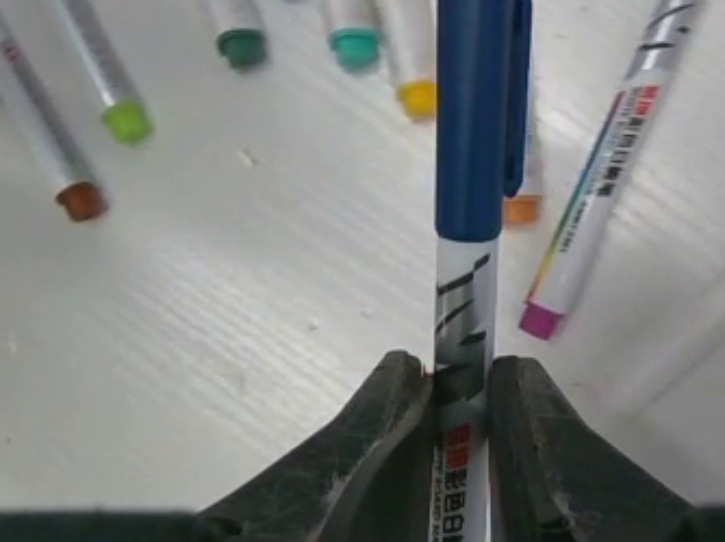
Query: Compare the depth of the spot at pixel (621, 131) and the spot at pixel (281, 176); which is closer to the camera?
Result: the spot at pixel (621, 131)
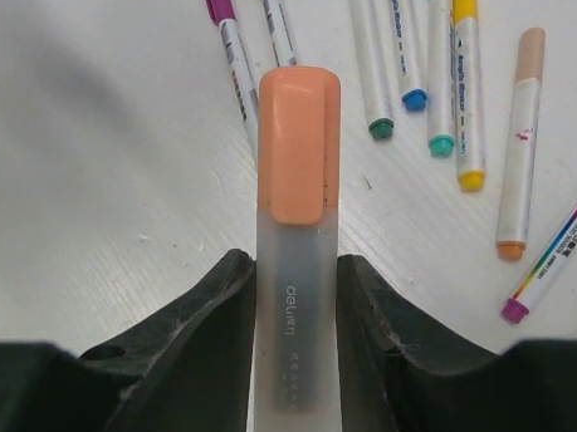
Query: Compare the depth of the spot at pixel (211, 317) and the spot at pixel (131, 288); which is closer to the camera?
Result: the spot at pixel (211, 317)
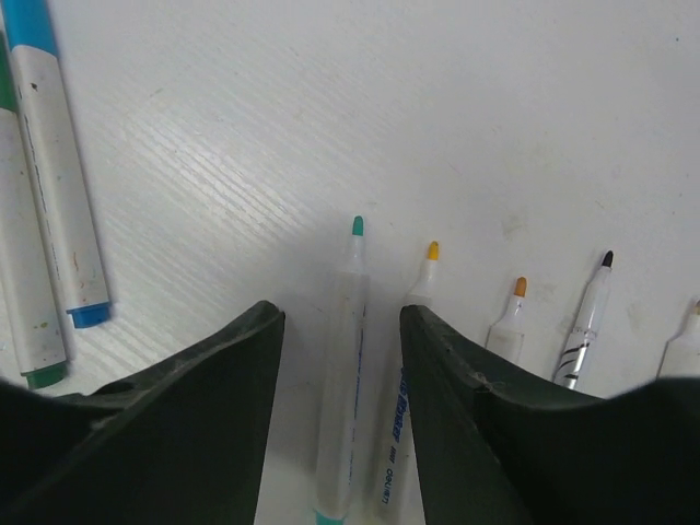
Query: Compare the depth of the spot at pixel (71, 284) and the spot at pixel (188, 453); which is closer to the camera?
Result: the spot at pixel (188, 453)
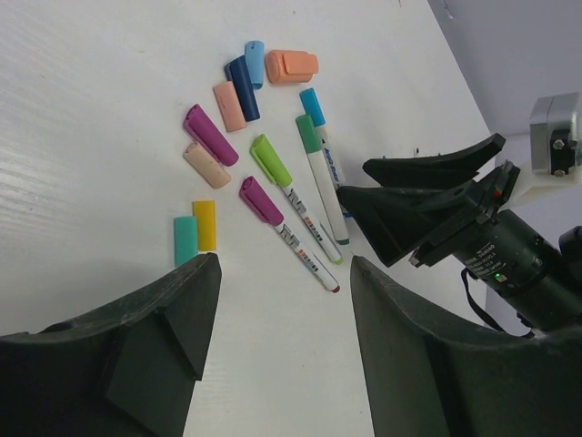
Query: Compare the depth of the spot at pixel (474, 120) and the spot at pixel (244, 312); which is closer to the camera?
Result: the spot at pixel (244, 312)
